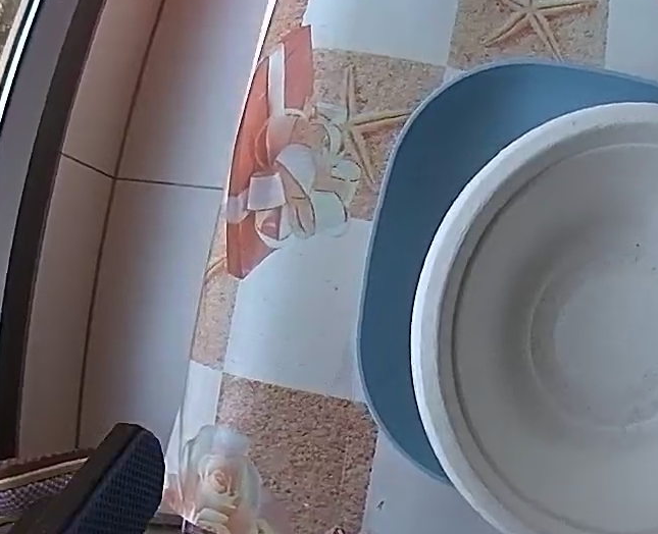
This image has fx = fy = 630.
Work out how far the spot at (314,97) is from the camera's viewpoint. I need it in inches. Tell me briefly.

Close to 9.2 inches.

Give a pixel on the blue plate, and its distance along the optical axis in inches.

(500,126), 7.9 inches

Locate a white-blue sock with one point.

The camera can't see the white-blue sock from here.

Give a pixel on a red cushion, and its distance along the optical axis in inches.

This image doesn't seem to have a red cushion in it.

Depth comparison between the spot at (104,279) and the spot at (236,171): which is farther? Tell me briefly.

the spot at (104,279)

Can the camera see the white bowl right now? Return a boolean.

true

